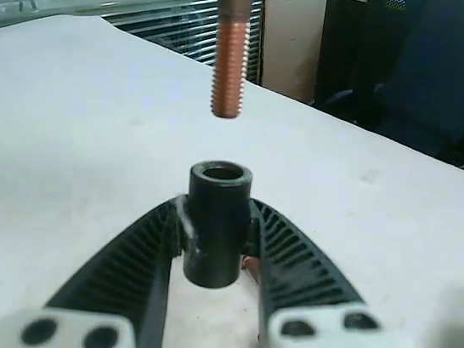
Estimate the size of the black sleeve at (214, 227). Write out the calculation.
Actual size ≈ 4.1 cm
Edge pixels: (214, 161), (214, 288)
Size in pixels = 288 - 161 = 127 px
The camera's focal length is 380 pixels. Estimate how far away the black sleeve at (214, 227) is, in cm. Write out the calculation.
Distance from the camera = focal length · actual size / size in pixels = 380 · 4.1 / 127 = 12.3 cm
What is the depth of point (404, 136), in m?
0.659
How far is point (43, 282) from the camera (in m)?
0.240
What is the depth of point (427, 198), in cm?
36.9
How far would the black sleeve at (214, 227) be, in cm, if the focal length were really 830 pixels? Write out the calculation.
Distance from the camera = focal length · actual size / size in pixels = 830 · 4.1 / 127 = 26.8 cm
